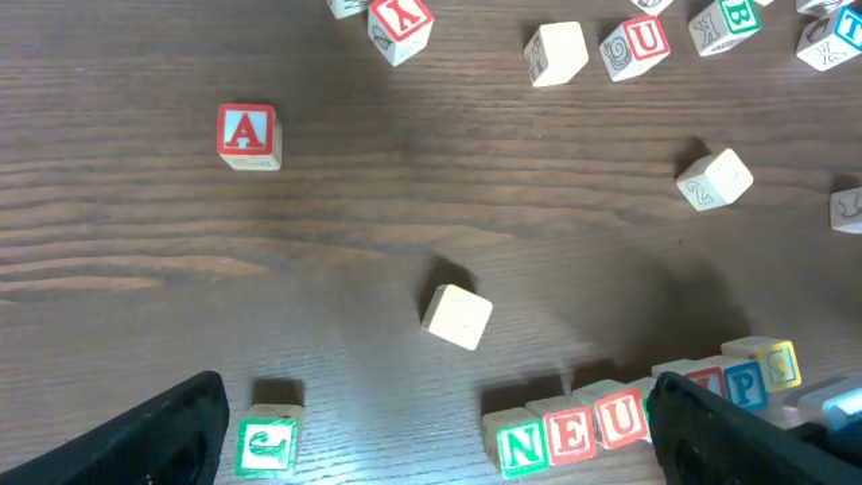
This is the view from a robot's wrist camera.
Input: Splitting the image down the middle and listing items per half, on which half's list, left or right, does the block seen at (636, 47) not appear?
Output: Left
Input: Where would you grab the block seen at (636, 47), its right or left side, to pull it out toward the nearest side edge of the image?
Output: Right
